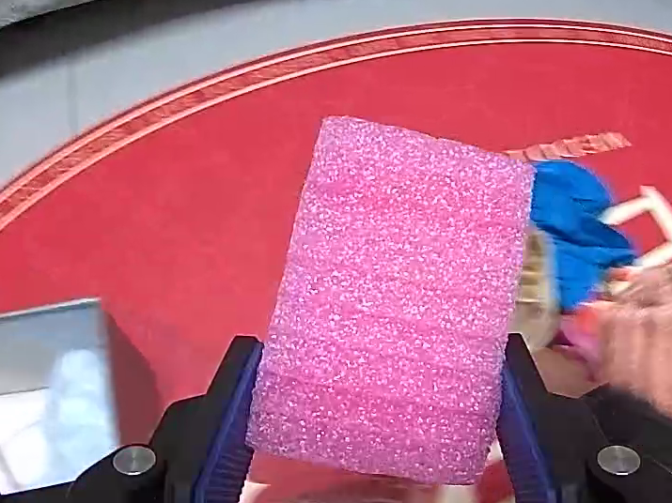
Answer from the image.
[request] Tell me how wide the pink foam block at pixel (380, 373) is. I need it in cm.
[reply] About 4.4 cm
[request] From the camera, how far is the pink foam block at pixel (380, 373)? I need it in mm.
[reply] About 103 mm
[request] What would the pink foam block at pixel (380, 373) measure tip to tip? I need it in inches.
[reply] About 2.6 in
